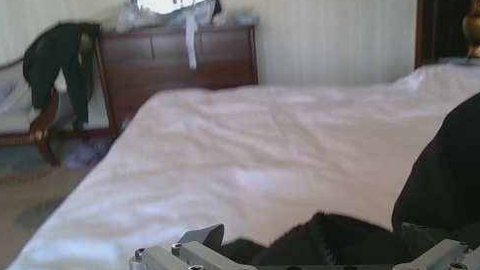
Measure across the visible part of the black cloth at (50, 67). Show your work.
Real span ≈ 40.7 cm
Edges: (23, 64), (83, 72)
Span in pixels = √((83 - 23)² + (72 - 64)²) = 61 px
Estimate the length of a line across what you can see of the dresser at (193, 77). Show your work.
Real span ≈ 114.0 cm
Edges: (104, 84), (257, 72)
Span in pixels = √((257 - 104)² + (84 - 72)²) = 153 px
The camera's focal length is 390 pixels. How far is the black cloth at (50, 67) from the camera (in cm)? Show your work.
Depth = focal length · real span / span in pixels = 390 · 40.7 / 61 = 260.2 cm
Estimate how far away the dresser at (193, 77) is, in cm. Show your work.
Depth = focal length · real span / span in pixels = 390 · 114.0 / 153 = 290.6 cm
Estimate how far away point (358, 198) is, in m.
0.62
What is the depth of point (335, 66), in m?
3.62
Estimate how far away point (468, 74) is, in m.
1.40
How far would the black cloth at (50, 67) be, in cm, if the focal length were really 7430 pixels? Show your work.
Depth = focal length · real span / span in pixels = 7430 · 40.7 / 61 = 4957.4 cm
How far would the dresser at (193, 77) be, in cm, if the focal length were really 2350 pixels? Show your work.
Depth = focal length · real span / span in pixels = 2350 · 114.0 / 153 = 1751.0 cm
